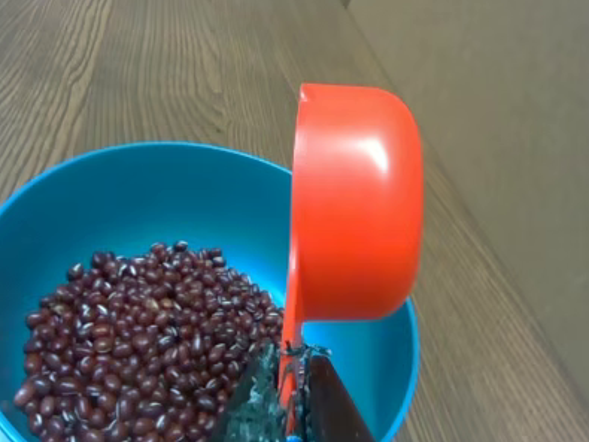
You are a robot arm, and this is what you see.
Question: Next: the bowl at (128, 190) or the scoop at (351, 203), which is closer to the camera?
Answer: scoop

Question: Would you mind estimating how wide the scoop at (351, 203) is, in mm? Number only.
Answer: 29

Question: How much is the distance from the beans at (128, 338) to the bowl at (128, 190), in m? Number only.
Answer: 0.071

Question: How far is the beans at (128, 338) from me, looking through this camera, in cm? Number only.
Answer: 20.2

